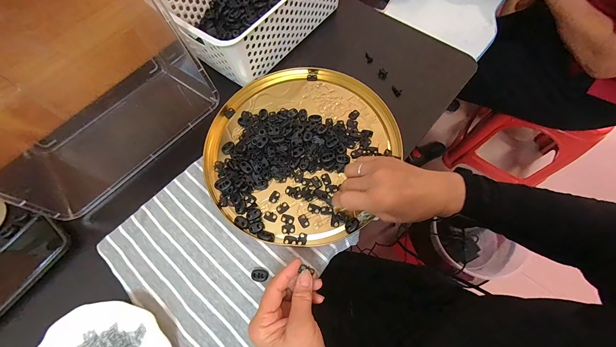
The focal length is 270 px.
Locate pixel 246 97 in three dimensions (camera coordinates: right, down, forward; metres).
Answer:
(-0.107, -0.132, 0.460)

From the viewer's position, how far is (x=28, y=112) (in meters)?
0.428

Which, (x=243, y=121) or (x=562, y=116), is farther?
(x=562, y=116)

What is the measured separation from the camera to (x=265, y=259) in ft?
1.169

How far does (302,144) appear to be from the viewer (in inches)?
15.85

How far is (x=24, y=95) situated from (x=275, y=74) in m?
0.391

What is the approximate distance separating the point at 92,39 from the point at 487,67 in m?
0.955

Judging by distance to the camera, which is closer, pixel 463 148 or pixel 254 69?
pixel 254 69

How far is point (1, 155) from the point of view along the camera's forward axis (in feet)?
1.579

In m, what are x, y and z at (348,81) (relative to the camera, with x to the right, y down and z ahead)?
(0.070, -0.159, 0.456)

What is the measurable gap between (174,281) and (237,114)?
0.268 m

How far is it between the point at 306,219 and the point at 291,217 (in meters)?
0.020

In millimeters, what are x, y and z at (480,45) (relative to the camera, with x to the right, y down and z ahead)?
(411, -304, 632)

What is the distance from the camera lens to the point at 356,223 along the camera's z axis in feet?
1.180

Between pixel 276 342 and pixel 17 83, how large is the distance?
524 millimetres

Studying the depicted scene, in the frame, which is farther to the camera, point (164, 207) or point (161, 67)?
point (161, 67)

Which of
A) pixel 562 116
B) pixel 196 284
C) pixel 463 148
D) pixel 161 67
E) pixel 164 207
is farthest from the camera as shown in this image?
pixel 463 148

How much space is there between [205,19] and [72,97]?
270 mm

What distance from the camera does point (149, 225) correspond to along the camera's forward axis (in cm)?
38.5

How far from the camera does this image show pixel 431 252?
2.479 ft

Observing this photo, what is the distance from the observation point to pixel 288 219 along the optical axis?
0.373 meters

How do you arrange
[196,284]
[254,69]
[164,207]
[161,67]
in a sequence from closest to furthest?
[196,284], [164,207], [254,69], [161,67]

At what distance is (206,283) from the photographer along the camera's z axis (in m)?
0.348
